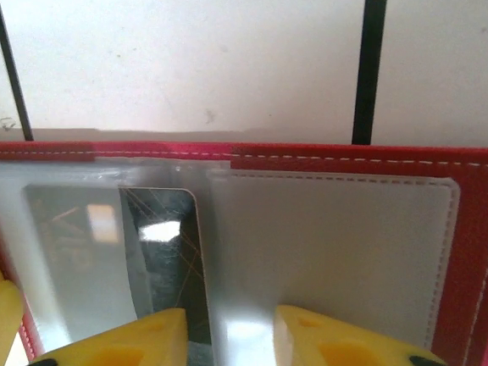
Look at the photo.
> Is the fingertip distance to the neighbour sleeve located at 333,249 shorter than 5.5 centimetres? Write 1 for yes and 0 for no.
1
